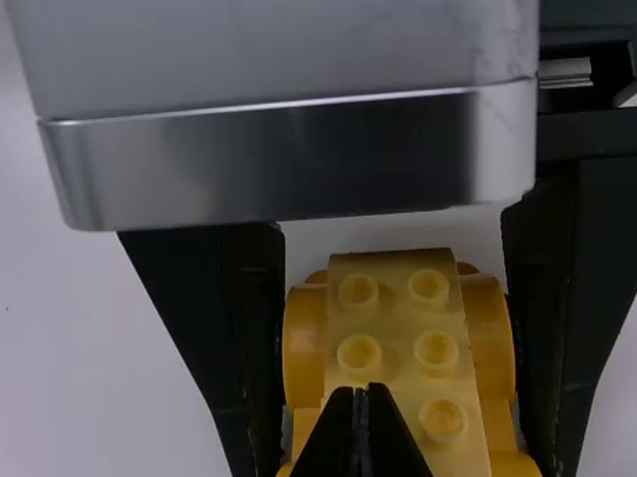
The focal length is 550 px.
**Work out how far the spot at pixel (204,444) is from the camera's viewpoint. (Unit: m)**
Maybe 0.152 metres.

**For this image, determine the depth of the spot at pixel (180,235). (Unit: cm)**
Its depth is about 10.7 centimetres.

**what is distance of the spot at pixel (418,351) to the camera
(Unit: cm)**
It's 11.4 centimetres away.

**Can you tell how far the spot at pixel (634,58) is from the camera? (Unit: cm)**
Maybe 9.8 centimetres.

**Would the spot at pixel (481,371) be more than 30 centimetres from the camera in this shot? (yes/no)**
No

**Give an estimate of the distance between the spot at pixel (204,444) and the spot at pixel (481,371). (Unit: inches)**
Roughly 3.1 inches in a straight line.

